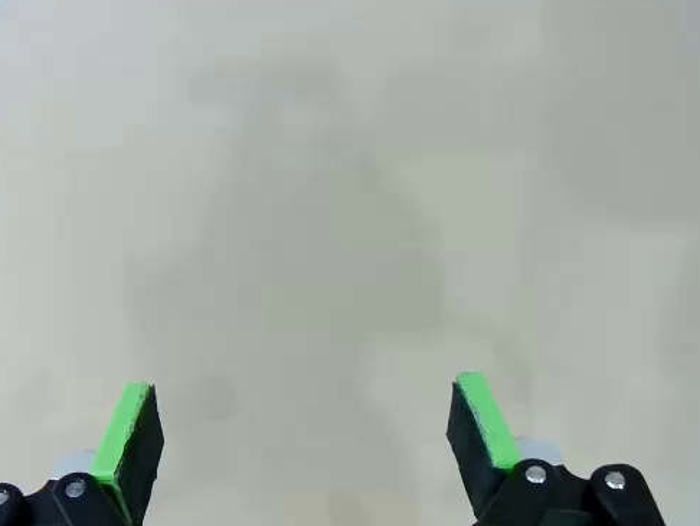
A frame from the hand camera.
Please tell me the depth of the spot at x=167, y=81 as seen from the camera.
26.8 cm or so.

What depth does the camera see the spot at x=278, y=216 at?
25.9 cm.

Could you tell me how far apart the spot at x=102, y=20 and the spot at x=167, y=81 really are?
7.0 cm or so.

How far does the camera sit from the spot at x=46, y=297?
The camera is 26.0 cm from the spot at x=46, y=297.

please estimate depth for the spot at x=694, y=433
24.2 cm from the camera.

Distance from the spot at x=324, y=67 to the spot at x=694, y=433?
Roughly 29.1 cm in a straight line.

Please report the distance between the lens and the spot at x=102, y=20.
The camera is 27.4 cm from the spot at x=102, y=20.

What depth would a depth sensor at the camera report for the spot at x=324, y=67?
Estimated at 26.5 cm.

